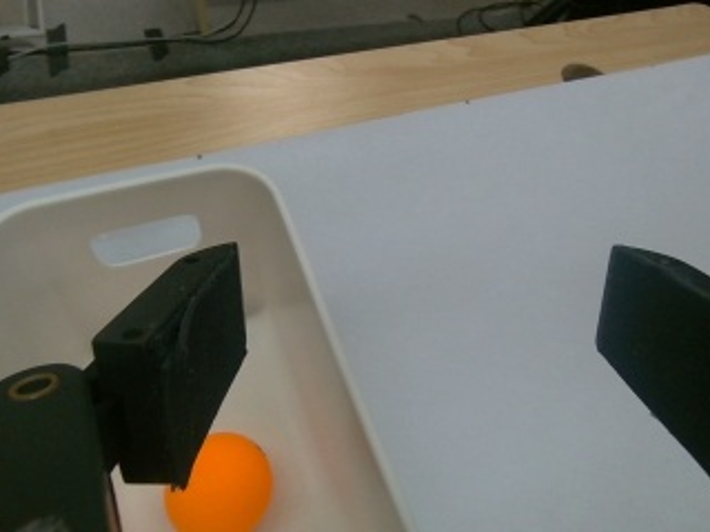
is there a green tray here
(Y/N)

N

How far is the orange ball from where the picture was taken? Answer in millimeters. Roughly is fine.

189 mm

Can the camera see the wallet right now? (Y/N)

N

